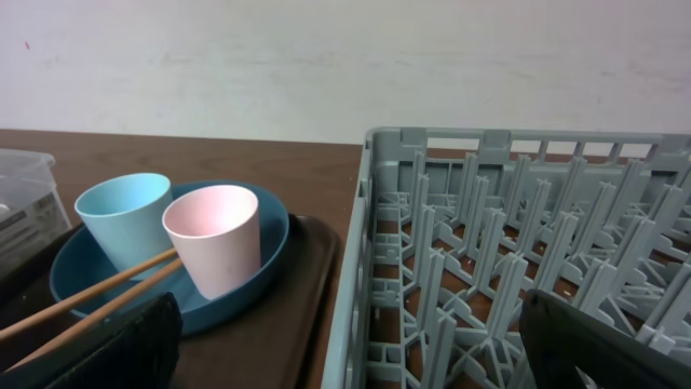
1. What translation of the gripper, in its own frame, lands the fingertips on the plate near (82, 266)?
23.2 cm to the left, 11.6 cm down, 18.0 cm forward
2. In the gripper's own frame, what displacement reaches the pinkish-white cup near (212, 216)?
11.8 cm to the left, 7.8 cm down, 20.3 cm forward
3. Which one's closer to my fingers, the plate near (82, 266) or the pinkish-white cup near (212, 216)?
The pinkish-white cup
